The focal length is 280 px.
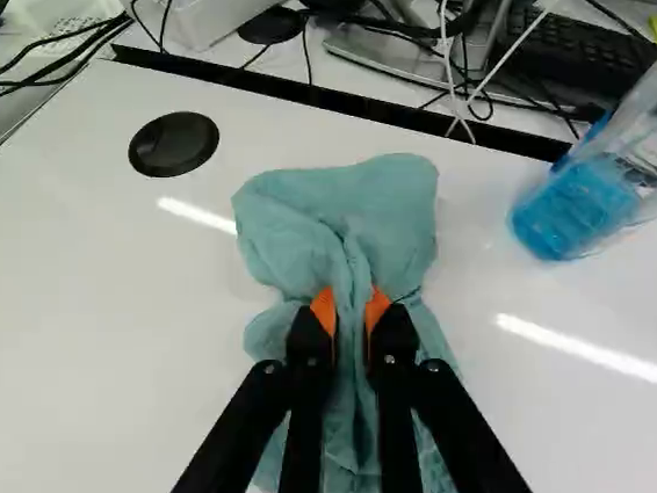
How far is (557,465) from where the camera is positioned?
15.7 cm

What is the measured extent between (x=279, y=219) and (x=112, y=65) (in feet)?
1.226

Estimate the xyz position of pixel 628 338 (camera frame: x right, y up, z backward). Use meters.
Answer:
(0.223, -0.068, -0.184)

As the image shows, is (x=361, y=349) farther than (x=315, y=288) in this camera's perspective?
No

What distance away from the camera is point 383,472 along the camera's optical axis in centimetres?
8.3

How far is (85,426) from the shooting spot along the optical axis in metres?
0.188

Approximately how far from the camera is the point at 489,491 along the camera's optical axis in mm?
76

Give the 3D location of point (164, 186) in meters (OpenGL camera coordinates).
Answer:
(-0.155, 0.057, -0.272)

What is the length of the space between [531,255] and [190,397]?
0.916ft

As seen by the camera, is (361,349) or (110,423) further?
(110,423)

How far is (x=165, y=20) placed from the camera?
317 millimetres

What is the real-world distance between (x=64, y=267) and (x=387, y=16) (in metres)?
0.391

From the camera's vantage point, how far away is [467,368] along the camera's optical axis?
0.186 metres

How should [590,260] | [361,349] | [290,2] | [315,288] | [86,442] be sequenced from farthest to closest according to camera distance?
1. [290,2]
2. [590,260]
3. [86,442]
4. [315,288]
5. [361,349]

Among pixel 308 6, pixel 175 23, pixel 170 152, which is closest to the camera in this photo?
pixel 170 152

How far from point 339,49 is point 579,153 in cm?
28.3

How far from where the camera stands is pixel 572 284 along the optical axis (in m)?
0.205

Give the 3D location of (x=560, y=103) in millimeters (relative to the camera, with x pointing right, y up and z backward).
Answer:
(242, 150, -270)

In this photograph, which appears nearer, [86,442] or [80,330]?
[86,442]

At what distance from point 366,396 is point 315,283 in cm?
6.5

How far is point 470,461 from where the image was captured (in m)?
0.085

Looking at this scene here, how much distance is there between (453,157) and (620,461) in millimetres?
260

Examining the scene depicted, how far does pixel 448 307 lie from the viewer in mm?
205
